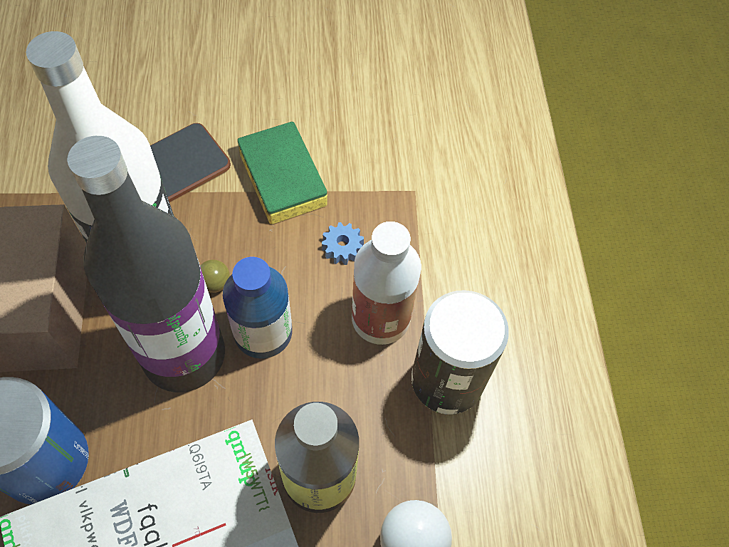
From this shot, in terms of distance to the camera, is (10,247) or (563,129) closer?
(10,247)

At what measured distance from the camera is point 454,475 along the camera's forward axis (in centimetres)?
67.7

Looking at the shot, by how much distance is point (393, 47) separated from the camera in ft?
2.96

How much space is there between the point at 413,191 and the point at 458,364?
0.26 m

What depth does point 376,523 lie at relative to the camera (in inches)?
25.78

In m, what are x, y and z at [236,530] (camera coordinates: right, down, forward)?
(-0.100, 0.202, 0.617)

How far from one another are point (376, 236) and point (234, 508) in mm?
243

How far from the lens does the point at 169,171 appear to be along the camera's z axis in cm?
80.1

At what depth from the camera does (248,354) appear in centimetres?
71.6

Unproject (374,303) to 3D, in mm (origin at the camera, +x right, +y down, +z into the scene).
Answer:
(9, 25, 656)

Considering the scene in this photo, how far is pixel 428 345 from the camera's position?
1.981 feet

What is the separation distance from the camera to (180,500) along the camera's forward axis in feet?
2.06

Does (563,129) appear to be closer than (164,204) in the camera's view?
No

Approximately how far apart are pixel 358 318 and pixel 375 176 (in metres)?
0.18

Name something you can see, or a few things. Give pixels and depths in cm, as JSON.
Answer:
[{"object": "can", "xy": [37, 444], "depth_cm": 56.7}]

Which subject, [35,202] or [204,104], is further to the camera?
[204,104]

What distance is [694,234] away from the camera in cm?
168.8

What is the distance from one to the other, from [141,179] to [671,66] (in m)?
1.67
